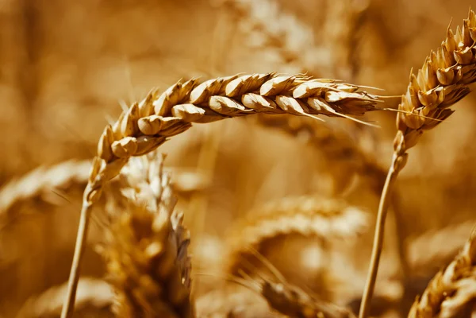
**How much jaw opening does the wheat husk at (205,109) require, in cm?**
Roughly 1.3 cm

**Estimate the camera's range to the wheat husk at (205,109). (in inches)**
Roughly 7.7 in

